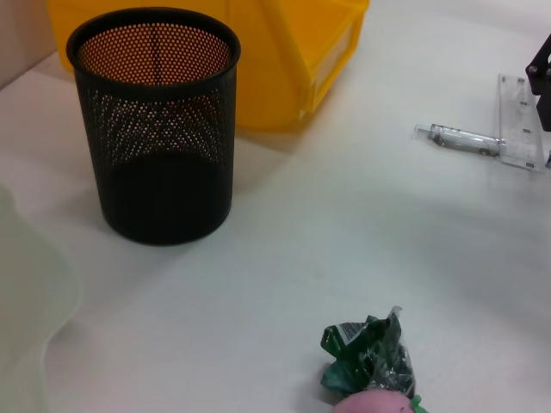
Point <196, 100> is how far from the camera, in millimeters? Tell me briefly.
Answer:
It's roughly 243mm from the lens.
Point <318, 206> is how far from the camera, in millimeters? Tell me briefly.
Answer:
It's roughly 336mm from the lens.
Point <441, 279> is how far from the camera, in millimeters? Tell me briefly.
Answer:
It's roughly 300mm from the lens.
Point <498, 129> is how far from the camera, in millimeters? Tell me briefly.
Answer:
It's roughly 416mm from the lens.
